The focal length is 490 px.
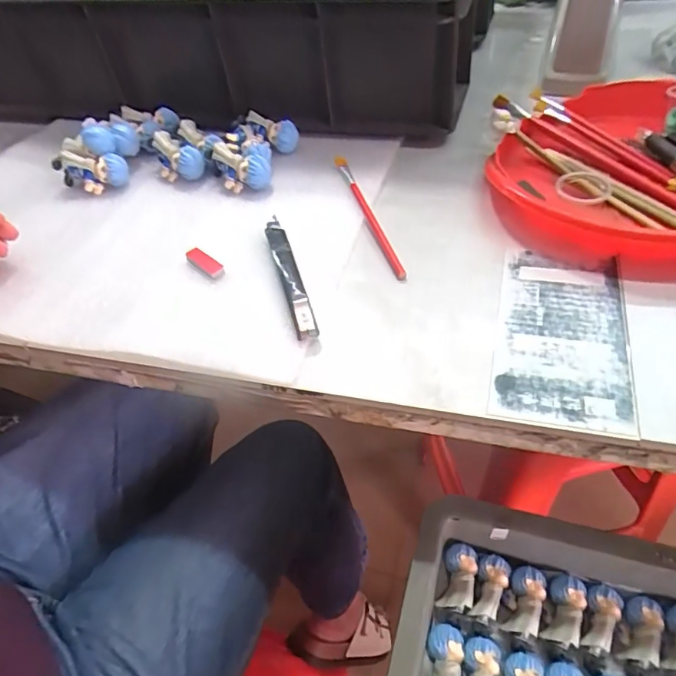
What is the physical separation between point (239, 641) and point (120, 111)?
20.66 inches

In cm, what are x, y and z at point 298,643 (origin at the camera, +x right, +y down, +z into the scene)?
(-5.8, 45.6, 71.5)

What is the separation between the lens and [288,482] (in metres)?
0.534

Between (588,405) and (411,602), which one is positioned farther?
(411,602)

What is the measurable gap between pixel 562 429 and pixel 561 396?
21 mm

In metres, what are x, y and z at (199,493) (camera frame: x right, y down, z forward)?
(-0.148, 0.169, 0.533)

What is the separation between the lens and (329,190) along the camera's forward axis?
43.9 centimetres

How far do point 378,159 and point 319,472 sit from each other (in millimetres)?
331

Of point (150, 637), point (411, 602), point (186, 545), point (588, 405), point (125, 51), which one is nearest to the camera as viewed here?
point (588, 405)

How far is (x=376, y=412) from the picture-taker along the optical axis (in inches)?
11.61

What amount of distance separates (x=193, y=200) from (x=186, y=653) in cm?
37.4

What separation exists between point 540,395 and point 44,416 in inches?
17.81

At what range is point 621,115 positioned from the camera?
0.499 metres

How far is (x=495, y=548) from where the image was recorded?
0.388 meters

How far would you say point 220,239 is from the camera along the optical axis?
40.8 cm

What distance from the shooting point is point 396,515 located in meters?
1.020

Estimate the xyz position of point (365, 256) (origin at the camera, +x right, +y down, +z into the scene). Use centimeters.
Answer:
(2.2, -6.2, 38.1)

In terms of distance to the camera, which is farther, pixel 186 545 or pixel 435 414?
pixel 186 545

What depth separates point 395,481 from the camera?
107.0 cm

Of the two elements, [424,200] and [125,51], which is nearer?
[424,200]

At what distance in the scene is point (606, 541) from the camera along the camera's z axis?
346 mm

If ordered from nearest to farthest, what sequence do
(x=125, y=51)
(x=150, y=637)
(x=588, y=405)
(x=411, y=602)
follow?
(x=588, y=405)
(x=411, y=602)
(x=150, y=637)
(x=125, y=51)

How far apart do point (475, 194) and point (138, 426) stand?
0.399 m
